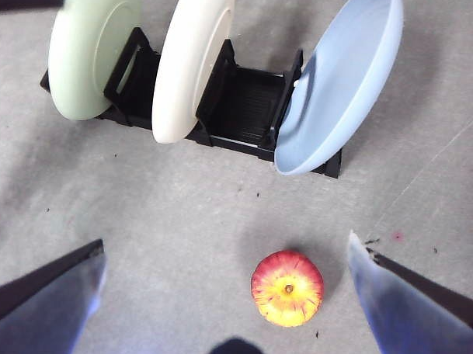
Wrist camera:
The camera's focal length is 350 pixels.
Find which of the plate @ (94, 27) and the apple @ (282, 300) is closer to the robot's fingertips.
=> The apple, it's closer.
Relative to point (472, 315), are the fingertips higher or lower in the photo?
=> In the photo, the fingertips appear higher than point (472, 315).
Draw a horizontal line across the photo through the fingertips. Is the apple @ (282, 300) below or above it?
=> In the photo, the apple @ (282, 300) is below the fingertips.
